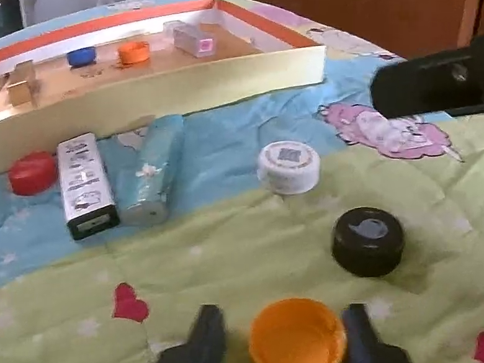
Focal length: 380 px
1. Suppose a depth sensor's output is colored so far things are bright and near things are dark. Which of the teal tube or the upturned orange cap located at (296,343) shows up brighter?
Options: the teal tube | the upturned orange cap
the teal tube
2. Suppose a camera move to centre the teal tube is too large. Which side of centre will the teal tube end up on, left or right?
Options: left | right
right
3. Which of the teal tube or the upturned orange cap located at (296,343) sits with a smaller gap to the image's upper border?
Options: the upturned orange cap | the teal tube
the teal tube
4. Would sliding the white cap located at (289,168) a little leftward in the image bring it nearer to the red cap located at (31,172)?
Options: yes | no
yes
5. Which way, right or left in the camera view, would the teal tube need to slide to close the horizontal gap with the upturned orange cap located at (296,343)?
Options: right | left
right
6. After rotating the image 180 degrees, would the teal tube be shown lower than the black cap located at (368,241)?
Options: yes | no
yes
